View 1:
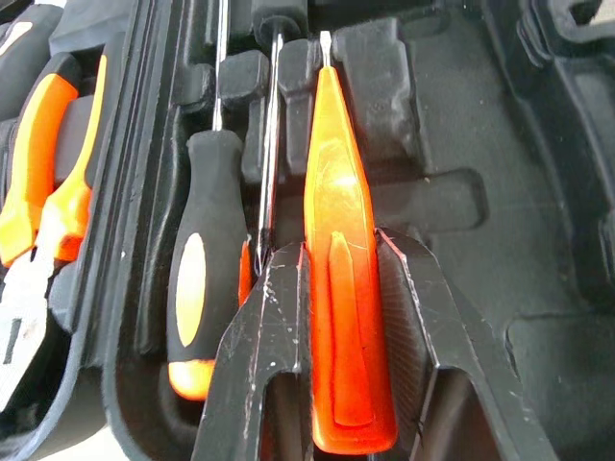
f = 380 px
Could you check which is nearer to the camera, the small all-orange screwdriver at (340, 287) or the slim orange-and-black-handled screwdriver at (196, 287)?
small all-orange screwdriver
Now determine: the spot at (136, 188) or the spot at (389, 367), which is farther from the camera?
spot at (136, 188)
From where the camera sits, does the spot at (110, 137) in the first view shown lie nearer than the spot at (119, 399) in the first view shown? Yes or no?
no
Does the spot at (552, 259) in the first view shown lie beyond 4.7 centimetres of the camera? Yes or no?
yes
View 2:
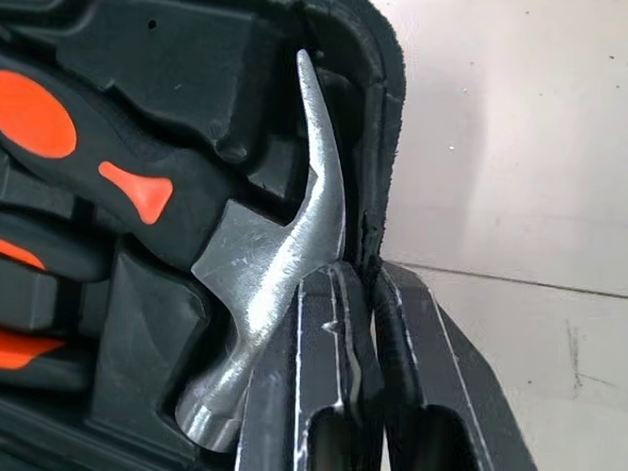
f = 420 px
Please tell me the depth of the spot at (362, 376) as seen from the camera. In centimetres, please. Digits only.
6.4
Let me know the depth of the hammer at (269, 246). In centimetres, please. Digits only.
9.7
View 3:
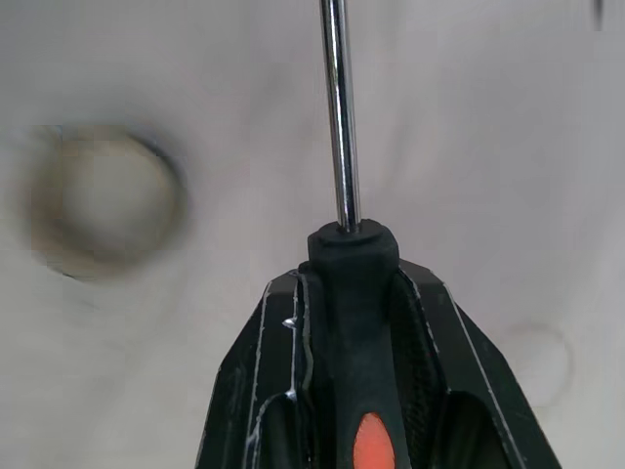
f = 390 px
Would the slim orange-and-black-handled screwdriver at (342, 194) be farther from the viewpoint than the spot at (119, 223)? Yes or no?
no
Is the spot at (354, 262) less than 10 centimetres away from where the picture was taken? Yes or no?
yes
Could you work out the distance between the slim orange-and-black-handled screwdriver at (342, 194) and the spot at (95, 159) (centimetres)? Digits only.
9.0
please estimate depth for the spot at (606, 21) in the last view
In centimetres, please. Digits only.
14.1
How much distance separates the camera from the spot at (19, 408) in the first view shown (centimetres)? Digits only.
11.5
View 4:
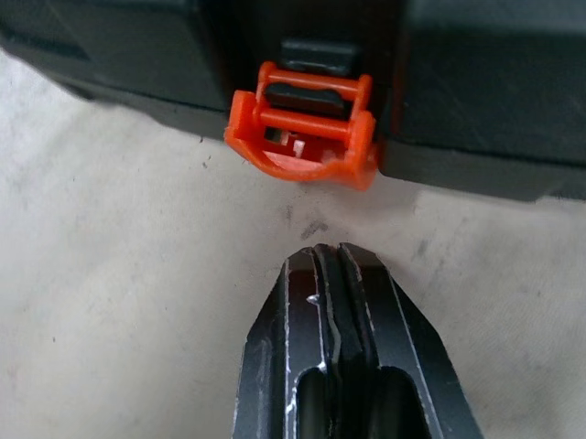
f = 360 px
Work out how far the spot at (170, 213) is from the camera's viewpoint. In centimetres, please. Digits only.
11.5
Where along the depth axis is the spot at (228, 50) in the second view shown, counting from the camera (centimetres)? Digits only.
10.0
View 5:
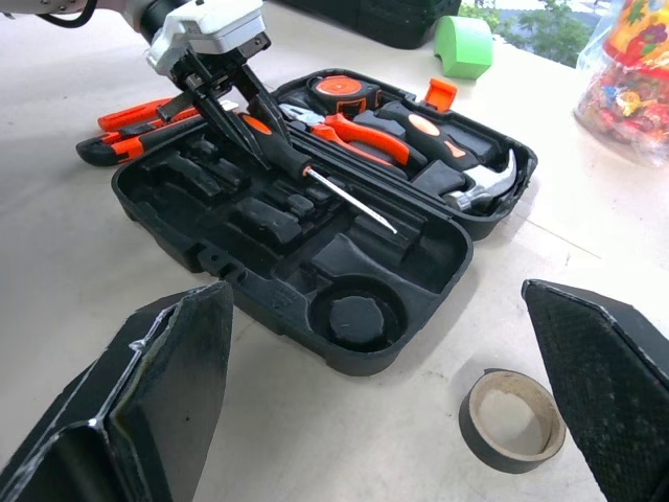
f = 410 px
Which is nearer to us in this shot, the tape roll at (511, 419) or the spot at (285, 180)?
tape roll at (511, 419)
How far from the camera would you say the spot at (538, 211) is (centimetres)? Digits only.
33.2
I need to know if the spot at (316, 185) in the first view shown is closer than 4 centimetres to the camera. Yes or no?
no
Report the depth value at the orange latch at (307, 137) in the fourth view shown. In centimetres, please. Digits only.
7.9
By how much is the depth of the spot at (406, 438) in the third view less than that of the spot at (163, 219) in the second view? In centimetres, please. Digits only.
3.0
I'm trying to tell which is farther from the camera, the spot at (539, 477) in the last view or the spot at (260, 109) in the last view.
spot at (260, 109) in the last view
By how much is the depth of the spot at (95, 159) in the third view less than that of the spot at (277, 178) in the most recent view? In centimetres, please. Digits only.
18.6
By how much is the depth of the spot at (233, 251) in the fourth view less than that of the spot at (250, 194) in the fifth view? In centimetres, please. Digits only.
20.1
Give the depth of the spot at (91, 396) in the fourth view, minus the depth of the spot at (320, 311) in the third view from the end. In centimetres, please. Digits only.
2.3
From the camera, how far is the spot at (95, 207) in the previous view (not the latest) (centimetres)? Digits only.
12.3
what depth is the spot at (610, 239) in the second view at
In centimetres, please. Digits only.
12.5
